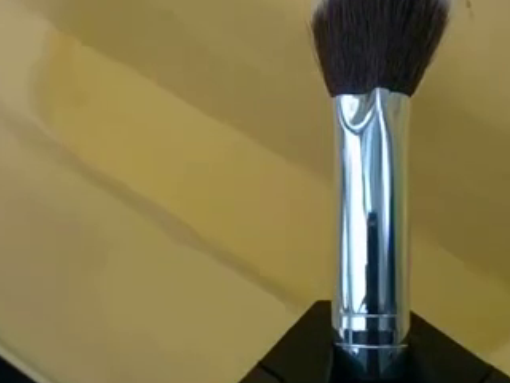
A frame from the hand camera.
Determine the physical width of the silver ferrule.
approximately 1.1cm
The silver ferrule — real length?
approximately 4.5cm
